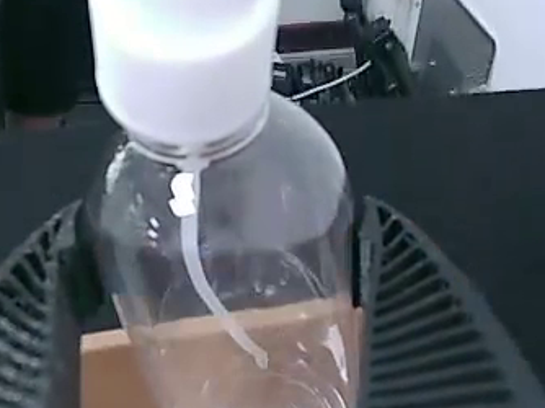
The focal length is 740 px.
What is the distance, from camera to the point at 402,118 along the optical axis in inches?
13.32

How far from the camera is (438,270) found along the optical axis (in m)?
0.11

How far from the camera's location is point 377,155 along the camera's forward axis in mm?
319

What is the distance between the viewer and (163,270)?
0.12 meters

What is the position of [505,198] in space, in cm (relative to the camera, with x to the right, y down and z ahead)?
(9.1, -0.3, 30.0)

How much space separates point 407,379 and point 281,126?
0.135 ft

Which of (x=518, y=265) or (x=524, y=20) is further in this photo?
(x=524, y=20)

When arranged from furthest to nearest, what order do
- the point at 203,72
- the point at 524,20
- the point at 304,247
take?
the point at 524,20 → the point at 304,247 → the point at 203,72

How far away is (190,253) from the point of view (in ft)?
0.38

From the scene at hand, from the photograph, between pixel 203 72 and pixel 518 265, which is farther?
pixel 518 265

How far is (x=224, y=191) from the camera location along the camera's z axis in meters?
0.11

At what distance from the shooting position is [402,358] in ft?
0.33

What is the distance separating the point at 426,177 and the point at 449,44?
103.3 centimetres

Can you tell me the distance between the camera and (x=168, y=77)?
0.303ft

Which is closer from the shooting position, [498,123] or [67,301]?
[67,301]

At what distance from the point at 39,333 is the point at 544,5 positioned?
3.092 ft

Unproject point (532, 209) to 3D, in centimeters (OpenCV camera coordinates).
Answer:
(10.0, 0.2, 29.6)

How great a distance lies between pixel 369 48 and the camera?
1585 millimetres

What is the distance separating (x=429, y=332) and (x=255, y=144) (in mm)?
36

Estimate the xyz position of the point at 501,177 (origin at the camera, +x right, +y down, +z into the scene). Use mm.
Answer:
(93, -11, 309)

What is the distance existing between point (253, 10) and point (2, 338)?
55 millimetres

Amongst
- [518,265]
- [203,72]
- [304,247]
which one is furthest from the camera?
[518,265]

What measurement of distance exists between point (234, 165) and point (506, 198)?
0.21 meters
